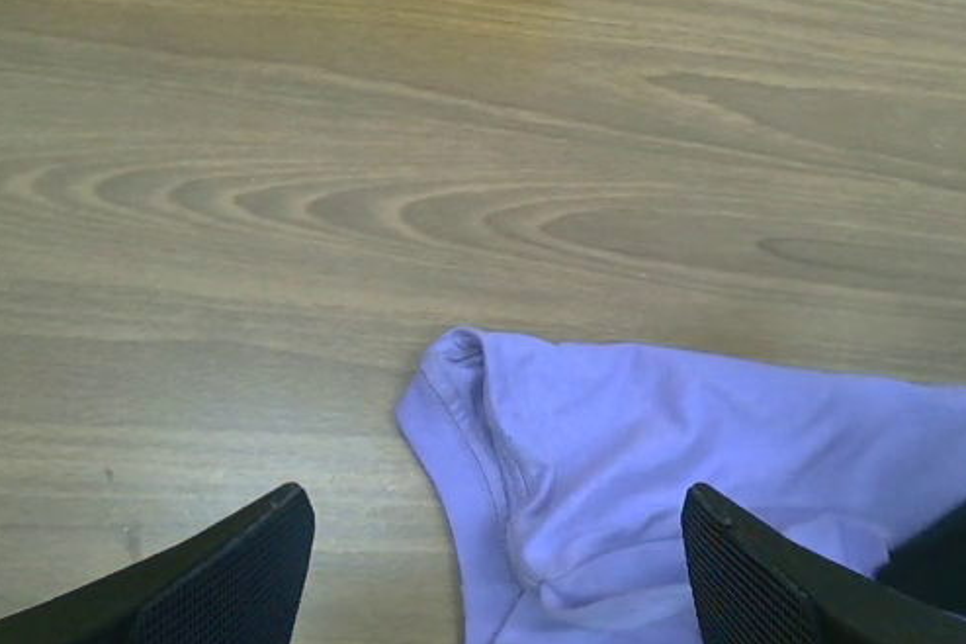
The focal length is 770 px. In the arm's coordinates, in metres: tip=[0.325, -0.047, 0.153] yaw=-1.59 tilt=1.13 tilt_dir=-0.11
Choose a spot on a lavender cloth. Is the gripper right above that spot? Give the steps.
Lavender cloth: at (562, 455)
Spot straight below the gripper: (437, 547)
Error right in the image: about 0.044 m
Error up in the image: about 0.033 m
Image right, in the arm's axes = (cos(yaw), sin(yaw)) = (cos(-1.59), sin(-1.59)) = (-0.019, -1.000)
Image up, in the arm's axes = (-sin(yaw), cos(yaw)) = (1.000, -0.019)
Move = error right * image right + error up * image up = 0.044 * (-0.019, -1.000) + 0.033 * (1.000, -0.019) = (0.032, -0.045) m
Goal = tip + move = (0.325, -0.047) + (0.032, -0.045) = (0.357, -0.092) m
Distance to move = sqrt(0.032^2 + (-0.045)^2) = 0.055 m
Lined up (within 0.02 m)? 0.055 >= 0.02, so no
